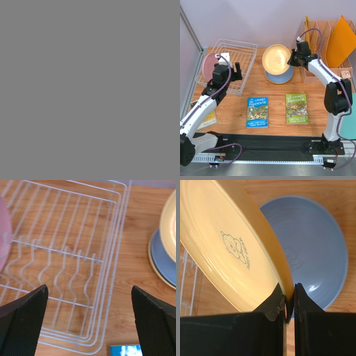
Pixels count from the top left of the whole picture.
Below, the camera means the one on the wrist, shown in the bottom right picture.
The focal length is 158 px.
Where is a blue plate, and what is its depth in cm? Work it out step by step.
Location: (313, 253)
Opposite edges: (289, 196), (336, 297)
Apparent size = √((336 - 289)² + (297 - 196)²) = 111 px
Real size ≈ 18.2 cm
Distance = focal length × real size / apparent size = 158 × 18.2 / 111 = 25.9 cm
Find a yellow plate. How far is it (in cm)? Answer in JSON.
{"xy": [217, 242], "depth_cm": 18.3}
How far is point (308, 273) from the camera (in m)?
0.275
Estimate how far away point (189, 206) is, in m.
0.169
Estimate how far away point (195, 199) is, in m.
0.156
